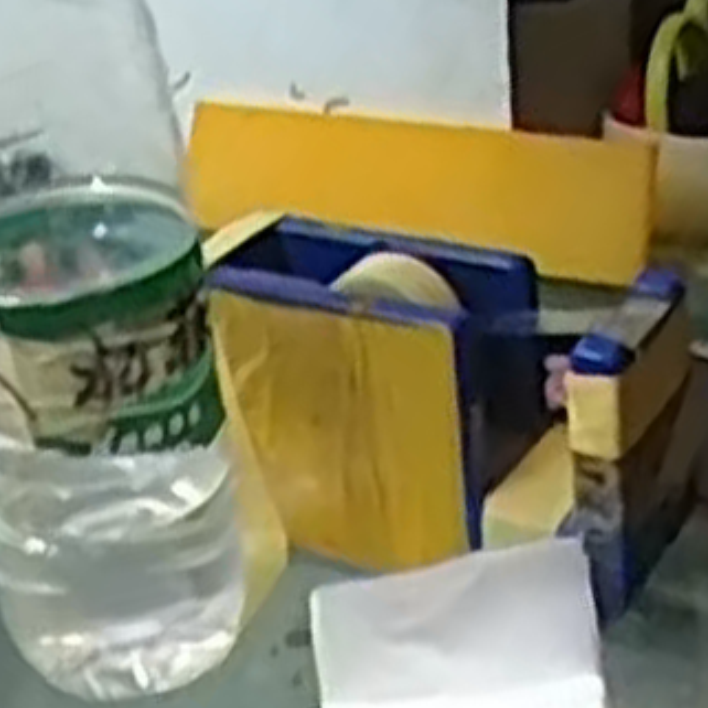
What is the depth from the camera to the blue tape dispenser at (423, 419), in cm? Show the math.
Edges: (238, 419), (697, 419)
True size parallel to the image plane: about 11.9 cm
Size in pixels = 697 - 238 = 459 px
Focal length: about 1700 px
Distance from the camera = focal length * true size / size in pixels = 1700 * 11.9 / 459 = 44.1 cm
